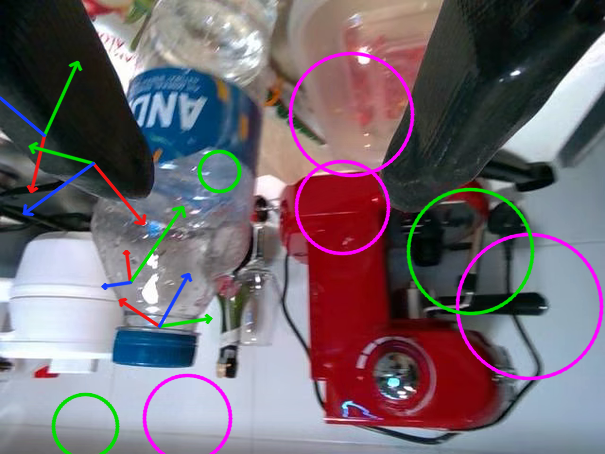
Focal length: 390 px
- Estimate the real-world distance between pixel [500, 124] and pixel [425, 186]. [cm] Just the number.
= 2.0
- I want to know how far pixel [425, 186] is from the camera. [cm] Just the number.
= 7.7
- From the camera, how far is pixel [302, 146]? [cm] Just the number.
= 40.6
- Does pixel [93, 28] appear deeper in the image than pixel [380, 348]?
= no
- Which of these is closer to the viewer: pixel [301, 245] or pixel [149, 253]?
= pixel [149, 253]
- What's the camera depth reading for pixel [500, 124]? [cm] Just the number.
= 6.0
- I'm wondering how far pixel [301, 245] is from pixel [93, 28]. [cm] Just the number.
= 47.5
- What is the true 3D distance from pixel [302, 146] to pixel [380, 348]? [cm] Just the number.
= 23.0
